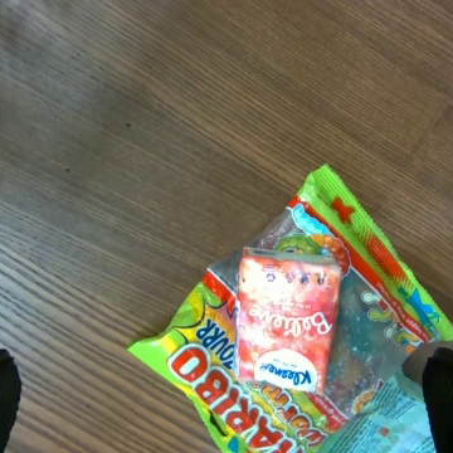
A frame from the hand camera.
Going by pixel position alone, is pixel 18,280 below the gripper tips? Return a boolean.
false

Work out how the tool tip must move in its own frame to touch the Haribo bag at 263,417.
2.5 cm right, 14.1 cm down, 10.2 cm forward

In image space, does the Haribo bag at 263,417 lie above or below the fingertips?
below

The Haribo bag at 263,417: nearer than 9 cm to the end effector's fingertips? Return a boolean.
false

